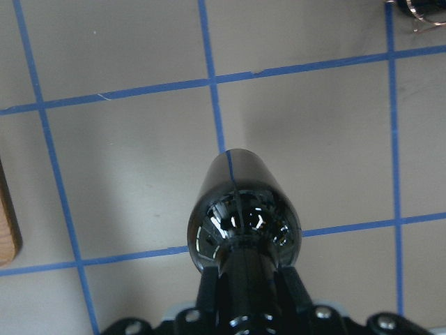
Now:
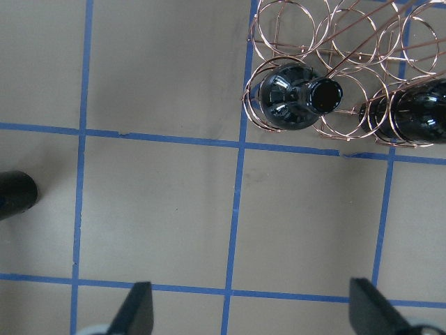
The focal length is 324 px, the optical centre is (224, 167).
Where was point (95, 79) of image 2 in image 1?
[215, 16]
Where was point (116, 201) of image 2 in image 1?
[261, 149]
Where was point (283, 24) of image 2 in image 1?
out of view
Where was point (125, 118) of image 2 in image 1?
[256, 55]
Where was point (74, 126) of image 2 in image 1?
[202, 76]
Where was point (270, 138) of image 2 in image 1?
[422, 40]
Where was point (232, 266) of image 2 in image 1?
[398, 193]
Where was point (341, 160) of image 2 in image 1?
out of view
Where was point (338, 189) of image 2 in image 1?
out of view
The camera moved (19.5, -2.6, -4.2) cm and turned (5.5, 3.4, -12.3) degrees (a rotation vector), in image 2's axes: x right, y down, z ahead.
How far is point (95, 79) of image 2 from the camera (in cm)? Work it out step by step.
Same point in image 1: (215, 16)
Lens distortion: small
Corrected for the turn = (215, 16) rotated by (-5.5, -3.4, 12.3) degrees = (225, 52)
Disparity in x = 225 − 95 = 130 px
Pixels from centre = 225 − 224 = 1 px
Depth = (focal length × move right − pixels from centre × move ahead) / disparity = (324 × 19.5 − 1 × (-4.2)) / 130 = (6318 − (-4.2)) / 130 = 6322.2 / 130 = 48.6 cm
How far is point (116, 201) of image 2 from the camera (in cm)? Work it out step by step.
Same point in image 1: (261, 149)
Lens distortion: small
Corrected for the turn = (261, 149) rotated by (-5.5, -3.4, 12.3) degrees = (241, 186)
Disparity in x = 241 − 116 = 125 px
Pixels from centre = 241 − 224 = 17 px
Depth = (focal length × move right − pixels from centre × move ahead) / disparity = (324 × 19.5 − 17 × (-4.2)) / 125 = (6318 − (-71.4)) / 125 = 6389.4 / 125 = 51.1 cm
